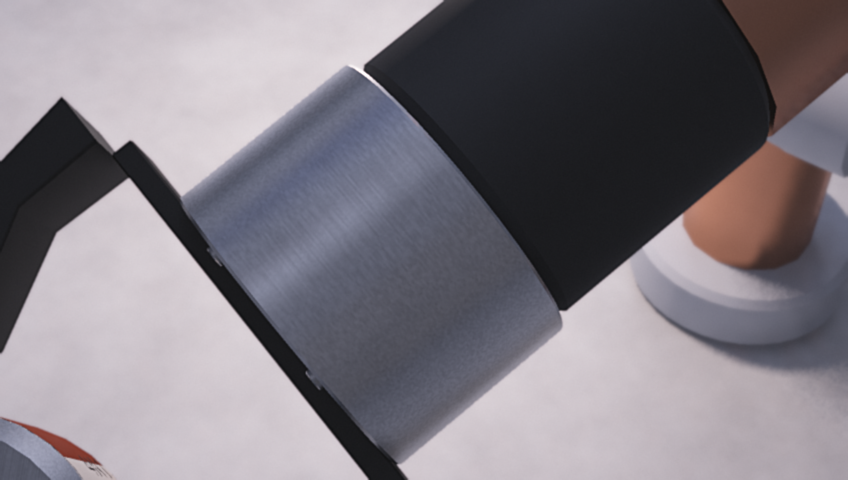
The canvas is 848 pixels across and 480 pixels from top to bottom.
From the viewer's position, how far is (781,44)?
274 mm

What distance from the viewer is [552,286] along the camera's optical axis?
0.911ft

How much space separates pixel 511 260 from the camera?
0.26 metres

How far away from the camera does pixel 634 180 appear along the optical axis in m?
0.27

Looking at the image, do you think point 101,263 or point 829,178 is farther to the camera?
point 101,263

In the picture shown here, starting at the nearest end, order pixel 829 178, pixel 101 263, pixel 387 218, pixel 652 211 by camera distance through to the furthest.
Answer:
pixel 387 218 → pixel 652 211 → pixel 829 178 → pixel 101 263

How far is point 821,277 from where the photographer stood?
2.283 ft

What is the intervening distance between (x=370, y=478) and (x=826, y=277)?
476 millimetres

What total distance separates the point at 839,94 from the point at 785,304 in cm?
14.0

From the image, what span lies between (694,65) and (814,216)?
447 mm

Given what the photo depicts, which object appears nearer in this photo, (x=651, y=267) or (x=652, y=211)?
(x=652, y=211)

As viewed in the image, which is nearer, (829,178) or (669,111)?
(669,111)

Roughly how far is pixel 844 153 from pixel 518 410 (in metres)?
0.20

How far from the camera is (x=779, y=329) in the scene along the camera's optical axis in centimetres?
69.6

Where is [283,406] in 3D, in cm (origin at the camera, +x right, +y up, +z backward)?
(-7.2, -8.5, -67.6)

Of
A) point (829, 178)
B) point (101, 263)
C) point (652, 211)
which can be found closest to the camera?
point (652, 211)

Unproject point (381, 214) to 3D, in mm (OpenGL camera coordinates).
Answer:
(-8, 5, -259)

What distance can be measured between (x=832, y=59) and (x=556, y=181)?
0.07 metres

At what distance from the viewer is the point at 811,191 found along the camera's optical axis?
66.5 centimetres

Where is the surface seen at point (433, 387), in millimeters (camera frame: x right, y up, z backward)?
(2, -30, -269)

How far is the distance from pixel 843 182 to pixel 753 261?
14.0 centimetres

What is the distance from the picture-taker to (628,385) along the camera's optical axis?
0.69 meters

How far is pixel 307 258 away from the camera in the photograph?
0.26m
